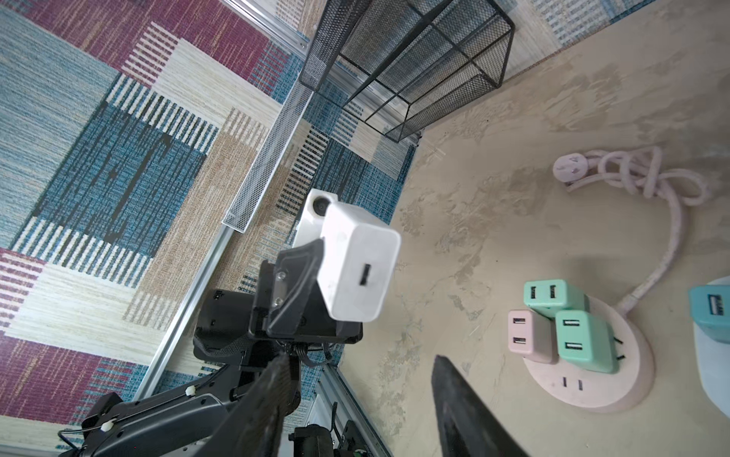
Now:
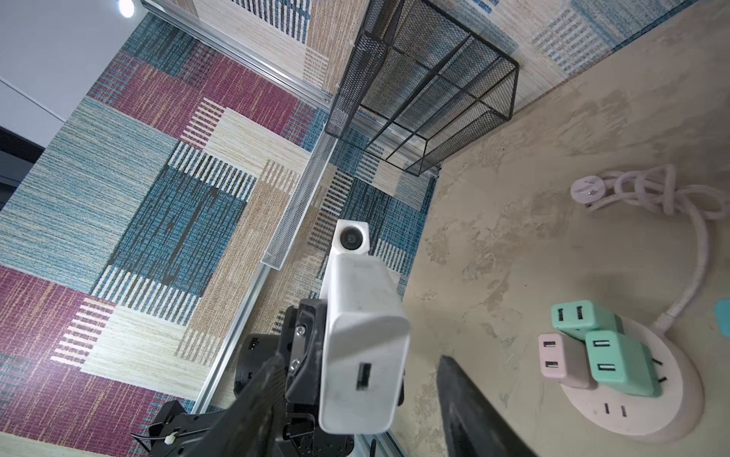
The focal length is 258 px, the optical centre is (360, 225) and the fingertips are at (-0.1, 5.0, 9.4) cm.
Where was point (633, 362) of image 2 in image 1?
[598, 341]
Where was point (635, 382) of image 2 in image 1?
[598, 361]
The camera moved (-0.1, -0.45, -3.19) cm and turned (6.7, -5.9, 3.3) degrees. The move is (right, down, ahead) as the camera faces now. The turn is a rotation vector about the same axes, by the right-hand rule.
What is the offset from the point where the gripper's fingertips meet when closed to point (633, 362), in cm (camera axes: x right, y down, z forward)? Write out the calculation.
In image 1: (598, 341)
Lens distortion: small
Without the rotation = (598, 341) rotated by (-6.7, 5.9, -3.3) degrees = (680, 378)
Parallax in x = 680 - 633 = 47 px
Pixels from centre = 680 - 360 = 320 px
Depth = (focal length · move right - pixels from centre · move ahead) / parallax = (258 · (-0.1) - 320 · (-3.19)) / 47 = (-25.8 - (-1020.8)) / 47 = 995 / 47 = 21.2 cm
Right of the camera ≈ 22.5 cm
Down from the camera ≈ 10.5 cm
Offset = (right, down, depth) - fingertips = (22.5, 10.5, 21.2) - (-0.1, 5.0, 9.4) = (22.6, 5.5, 11.8) cm
Is that point where the fingertips would close? no
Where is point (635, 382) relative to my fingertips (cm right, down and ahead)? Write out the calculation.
In image 1: (598, 361)
Lens distortion: small
Without the rotation = (598, 361) rotated by (-6.7, 5.9, -3.3) degrees = (685, 404)
Parallax in x = 685 - 635 = 50 px
Pixels from centre = 685 - 360 = 325 px
Depth = (focal length · move right - pixels from centre · move ahead) / parallax = (258 · (-0.1) - 325 · (-3.19)) / 50 = (-25.8 - (-1036.75)) / 50 = 1010.95 / 50 = 20.2 cm
Right of the camera ≈ 21.6 cm
Down from the camera ≈ 11.6 cm
Offset = (right, down, depth) - fingertips = (21.6, 11.6, 20.2) - (-0.1, 5.0, 9.4) = (21.7, 6.6, 10.8) cm
Is that point where the fingertips would close? no
